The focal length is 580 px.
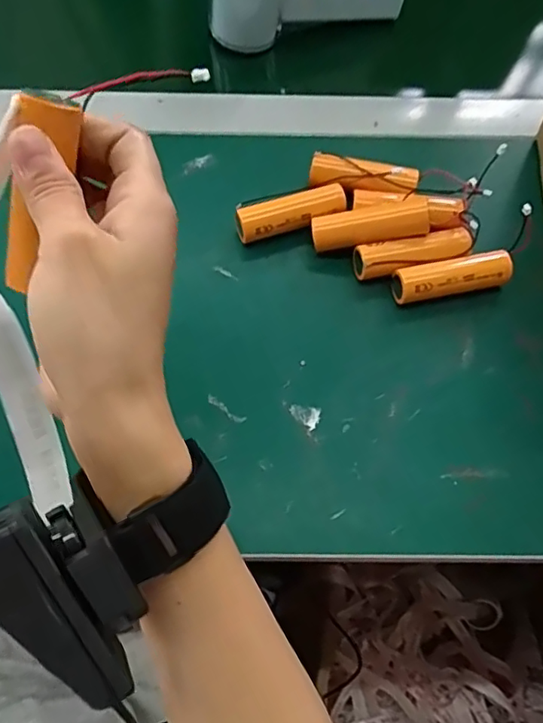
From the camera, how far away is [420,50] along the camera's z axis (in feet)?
2.742

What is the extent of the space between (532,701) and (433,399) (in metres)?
0.635

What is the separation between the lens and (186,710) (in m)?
0.211

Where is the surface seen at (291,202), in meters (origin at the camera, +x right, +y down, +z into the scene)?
(0.012, -0.102, 0.385)

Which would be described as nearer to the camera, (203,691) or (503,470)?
(203,691)

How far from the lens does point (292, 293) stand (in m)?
0.381

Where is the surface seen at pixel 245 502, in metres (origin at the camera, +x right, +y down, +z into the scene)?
(-0.015, 0.079, 0.317)

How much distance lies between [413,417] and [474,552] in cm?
8.2

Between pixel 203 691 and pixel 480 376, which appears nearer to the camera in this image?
pixel 203 691

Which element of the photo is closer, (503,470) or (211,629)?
(211,629)

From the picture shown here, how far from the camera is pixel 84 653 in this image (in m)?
0.177

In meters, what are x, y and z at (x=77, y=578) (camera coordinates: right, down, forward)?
(-0.059, 0.067, 0.171)

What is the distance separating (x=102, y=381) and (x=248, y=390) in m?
0.171

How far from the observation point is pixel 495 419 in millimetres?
344

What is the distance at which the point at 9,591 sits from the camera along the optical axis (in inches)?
6.74

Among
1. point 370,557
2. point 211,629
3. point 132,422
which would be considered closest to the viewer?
point 132,422

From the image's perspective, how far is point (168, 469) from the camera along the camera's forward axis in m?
0.192

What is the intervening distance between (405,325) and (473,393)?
0.059m

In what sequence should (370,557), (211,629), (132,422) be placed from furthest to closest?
(370,557) → (211,629) → (132,422)

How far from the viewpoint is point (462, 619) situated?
0.825 metres

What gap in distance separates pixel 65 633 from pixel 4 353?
13.0 centimetres

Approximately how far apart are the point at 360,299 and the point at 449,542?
15.8 centimetres

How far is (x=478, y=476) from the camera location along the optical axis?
32.7 cm
